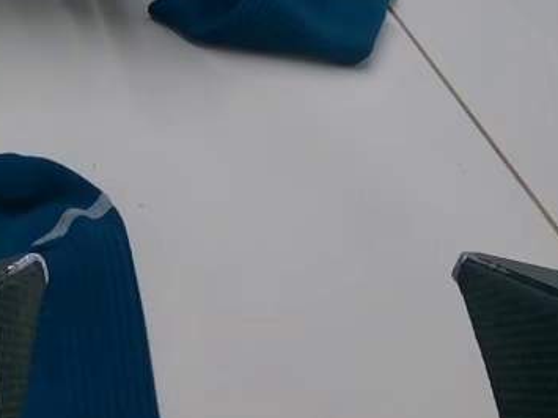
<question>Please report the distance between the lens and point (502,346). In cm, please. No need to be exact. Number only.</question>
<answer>9</answer>
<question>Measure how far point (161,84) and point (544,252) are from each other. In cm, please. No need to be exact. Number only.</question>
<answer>22</answer>
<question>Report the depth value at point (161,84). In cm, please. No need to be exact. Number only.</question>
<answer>33</answer>
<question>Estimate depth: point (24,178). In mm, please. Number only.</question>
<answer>232</answer>
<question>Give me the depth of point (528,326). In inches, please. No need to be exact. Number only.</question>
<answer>3</answer>
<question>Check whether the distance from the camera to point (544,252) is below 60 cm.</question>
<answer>yes</answer>
